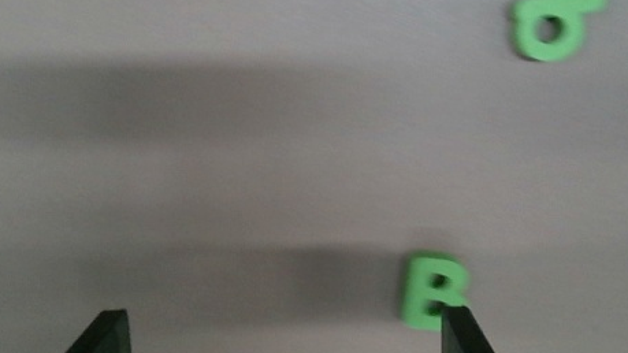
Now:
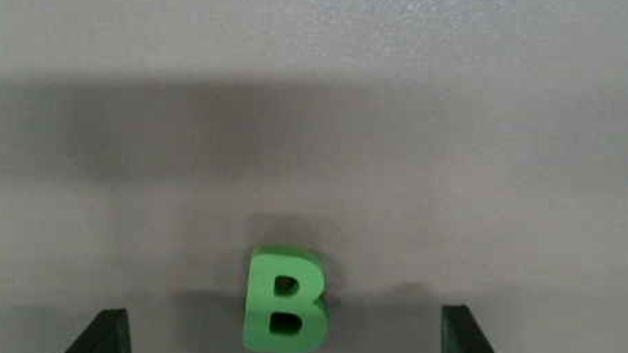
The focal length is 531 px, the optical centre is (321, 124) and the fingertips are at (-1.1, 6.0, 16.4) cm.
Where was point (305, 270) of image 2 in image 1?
[455, 270]
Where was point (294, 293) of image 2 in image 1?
[446, 287]
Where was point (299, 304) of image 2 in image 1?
[449, 296]
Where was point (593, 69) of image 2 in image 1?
out of view
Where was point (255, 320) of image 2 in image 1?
[414, 304]
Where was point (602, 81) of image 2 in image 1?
out of view
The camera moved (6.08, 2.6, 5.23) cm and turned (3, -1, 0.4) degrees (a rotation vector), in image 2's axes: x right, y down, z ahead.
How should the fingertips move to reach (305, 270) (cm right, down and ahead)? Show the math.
Match in image 1: (455, 270)
Lens distortion: small
Corrected for the turn = (455, 270) rotated by (-3, 1, -0.4) degrees = (468, 300)
Shift in x = 468 − 305 = 163 px
Pixels from centre = 468 − 321 = 147 px
Depth = (focal length × move right − pixels from centre × move ahead) / shift = (531 × 6.08 − 147 × 5.23) / 163 = (3228.48 − 768.81) / 163 = 2459.67 / 163 = 15.1 cm
Right of the camera = (x − centre x) × depth / focal length = (305 − 321) × 15.1 / 531 = -0.5 cm
Down from the camera = (y − centre y) × depth / focal length = (270 − 124) × 15.1 / 531 = 4.2 cm
Offset = (right, down, depth) − fingertips = (-0.5, 4.2, 15.1) − (-1.1, 6.0, 16.4) = (0.6, -1.8, -1.3) cm
Would closing now pinch that exact spot? no
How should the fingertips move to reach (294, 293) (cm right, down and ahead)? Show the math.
Match in image 1: (446, 287)
Lens distortion: small
Corrected for the turn = (446, 287) rotated by (-3, 1, -0.4) degrees = (459, 318)
Shift in x = 459 − 294 = 165 px
Pixels from centre = 459 − 321 = 138 px
Depth = (focal length × move right − pixels from centre × move ahead) / shift = (531 × 6.08 − 138 × 5.23) / 165 = (3228.48 − 721.74) / 165 = 2506.74 / 165 = 15.2 cm
Right of the camera = (x − centre x) × depth / focal length = (294 − 321) × 15.2 / 531 = -0.8 cm
Down from the camera = (y − centre y) × depth / focal length = (293 − 124) × 15.2 / 531 = 4.8 cm
Offset = (right, down, depth) − fingertips = (-0.8, 4.8, 15.2) − (-1.1, 6.0, 16.4) = (0.3, -1.2, -1.2) cm
Would closing now pinch that exact spot? maybe
